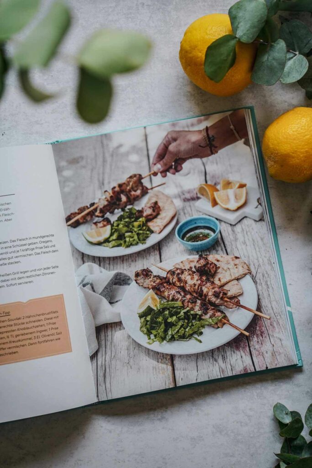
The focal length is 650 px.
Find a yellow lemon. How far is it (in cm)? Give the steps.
Pixel: (198, 53)
Endpoints: (192, 23), (240, 91)
Size in the image = sqrt((240 - 192)^2 + (91 - 23)^2) = 83 px
True size: about 7.2 cm
Distance from the camera = focal length * true size / size in the image = 650 * 7.2 / 83 = 56.4 cm
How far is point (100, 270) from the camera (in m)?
0.615
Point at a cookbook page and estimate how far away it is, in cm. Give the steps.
Pixel: (155, 248)
Endpoints: (143, 129), (199, 381)
Size in the image = sqrt((199 - 143)^2 + (381 - 129)^2) = 258 px
True size: about 24.8 cm
Distance from the camera = focal length * true size / size in the image = 650 * 24.8 / 258 = 62.5 cm
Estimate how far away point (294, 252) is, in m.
0.627
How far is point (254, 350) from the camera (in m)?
0.606
